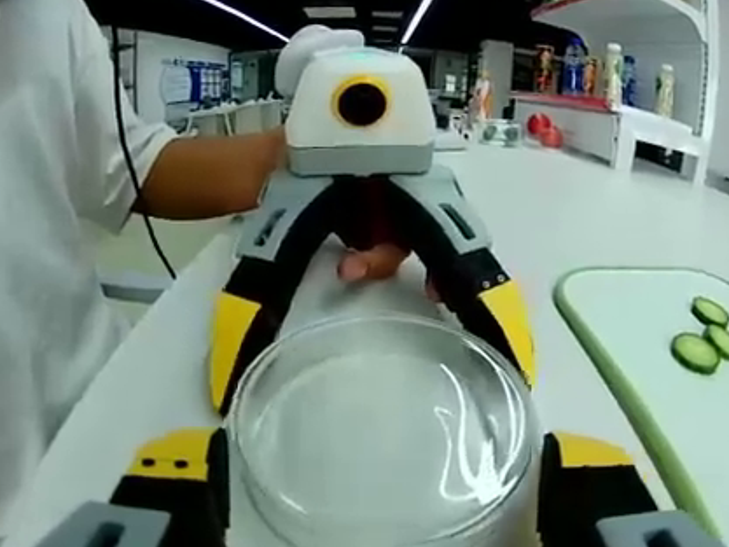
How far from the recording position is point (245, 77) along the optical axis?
236.81 inches

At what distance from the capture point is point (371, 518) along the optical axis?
0.096m

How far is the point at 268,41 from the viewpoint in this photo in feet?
18.678

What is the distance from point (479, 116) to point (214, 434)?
1.296 meters

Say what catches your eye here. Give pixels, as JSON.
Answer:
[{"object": "clear glass petri dish", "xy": [381, 432]}, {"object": "pale green cutting board", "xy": [714, 451]}]

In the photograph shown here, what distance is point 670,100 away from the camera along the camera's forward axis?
2.305ft

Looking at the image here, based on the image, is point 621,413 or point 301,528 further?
point 621,413

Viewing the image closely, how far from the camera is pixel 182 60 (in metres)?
5.128

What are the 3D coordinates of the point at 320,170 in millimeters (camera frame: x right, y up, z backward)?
(-23, 53, -184)

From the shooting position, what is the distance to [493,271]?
0.157 meters

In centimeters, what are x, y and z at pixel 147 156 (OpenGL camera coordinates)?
(-21.4, 11.2, -30.4)

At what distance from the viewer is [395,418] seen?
134 mm

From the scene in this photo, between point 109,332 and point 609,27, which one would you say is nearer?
point 109,332

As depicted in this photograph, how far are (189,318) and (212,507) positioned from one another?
141 millimetres

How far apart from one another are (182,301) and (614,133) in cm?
93.6

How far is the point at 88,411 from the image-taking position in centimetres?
12.1

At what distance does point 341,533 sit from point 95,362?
260 millimetres

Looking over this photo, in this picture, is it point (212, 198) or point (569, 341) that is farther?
point (212, 198)
